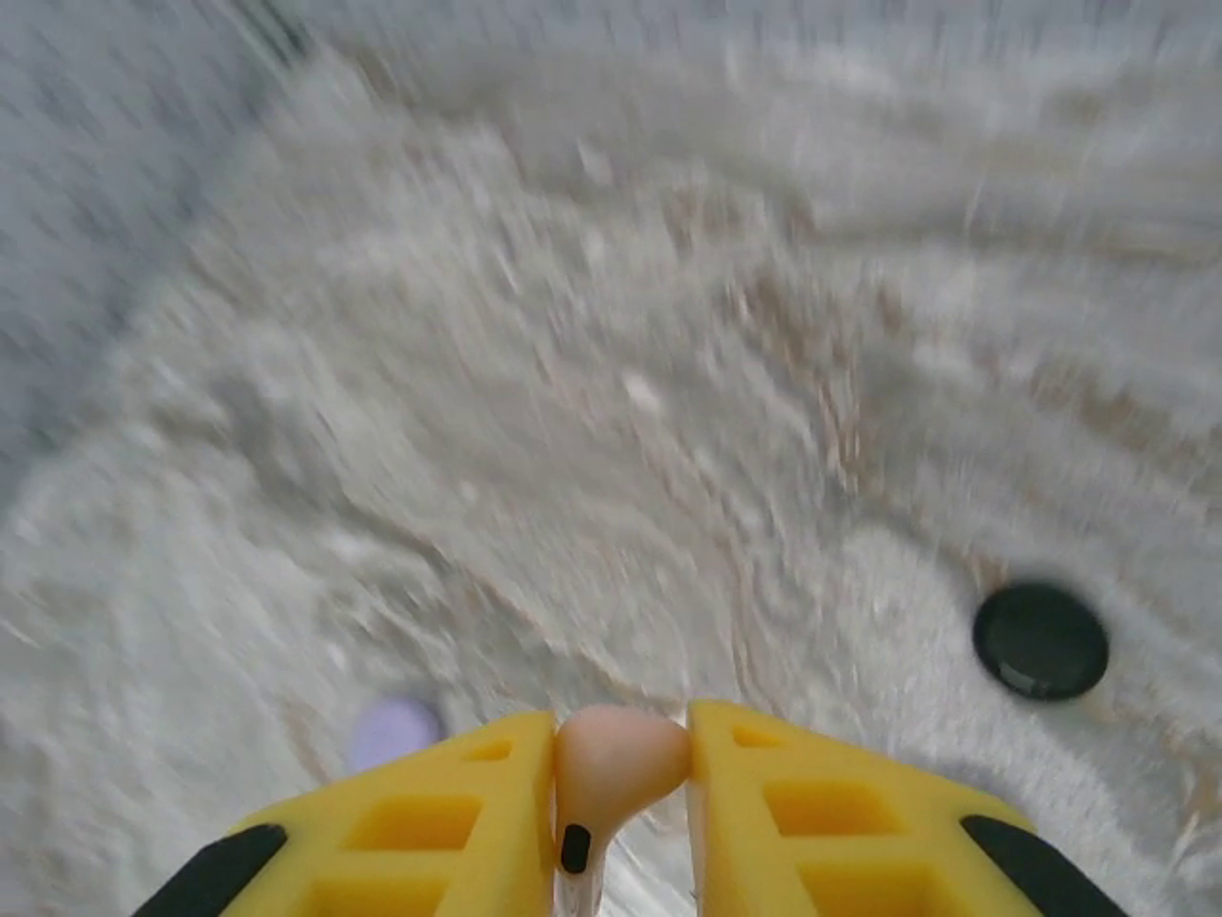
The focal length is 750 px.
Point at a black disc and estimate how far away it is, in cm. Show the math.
Position in the image: (1041, 640)
Edges: (1000, 681), (1081, 600)
Span in the image = sqrt((1081 - 1000)^2 + (681 - 600)^2) = 115 px
Physical span ≈ 4.6 cm
Depth = focal length * physical span / span in the image = 750 * 4.6 / 115 = 30.0 cm
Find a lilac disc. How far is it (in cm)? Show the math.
Position in the image: (396, 728)
Edges: (351, 743), (436, 710)
Span in the image = sqrt((436 - 351)^2 + (743 - 710)^2) = 91 px
Physical span ≈ 4.6 cm
Depth = focal length * physical span / span in the image = 750 * 4.6 / 91 = 37.9 cm
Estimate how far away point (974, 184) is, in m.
0.401
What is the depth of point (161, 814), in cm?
41.2
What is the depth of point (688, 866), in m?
0.320
